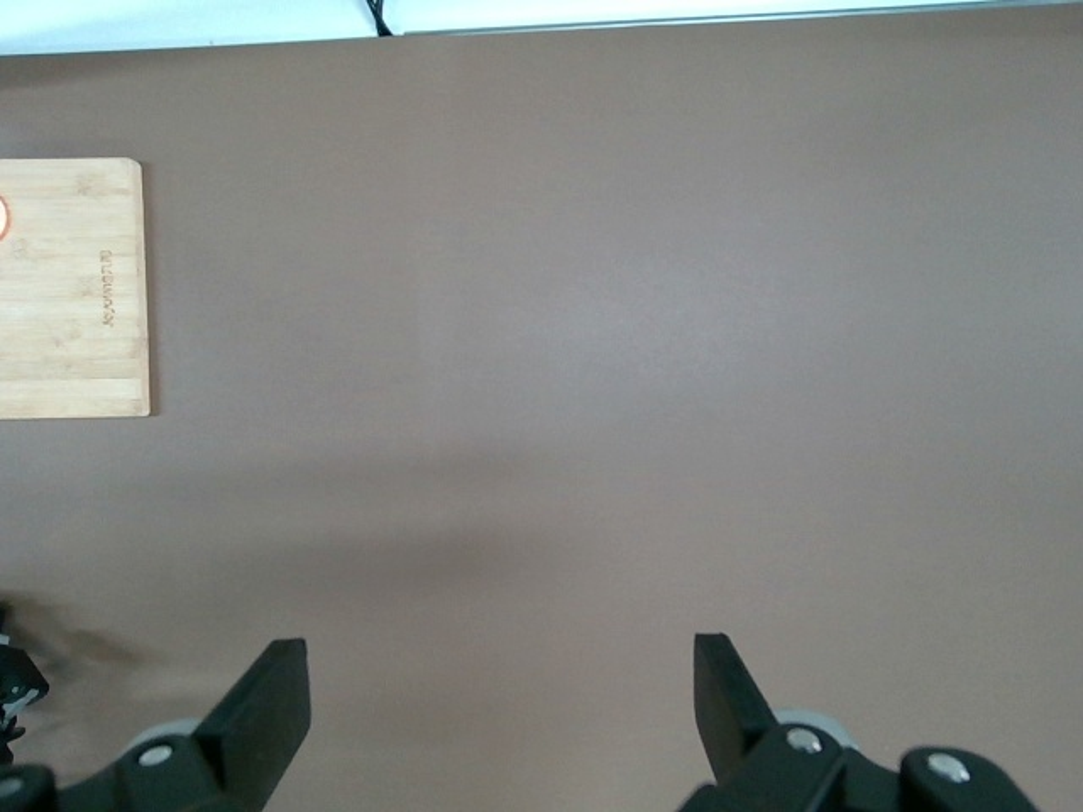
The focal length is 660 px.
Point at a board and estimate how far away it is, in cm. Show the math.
Location: (73, 263)
Endpoints: (71, 160), (75, 417)
Apparent size = √((75 - 71)² + (417 - 160)²) = 257 px
True size ≈ 23.9 cm
Depth = focal length × true size / apparent size = 660 × 23.9 / 257 = 61.4 cm
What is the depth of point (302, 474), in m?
0.624
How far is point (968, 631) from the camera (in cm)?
62.7
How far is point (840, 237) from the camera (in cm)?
61.2
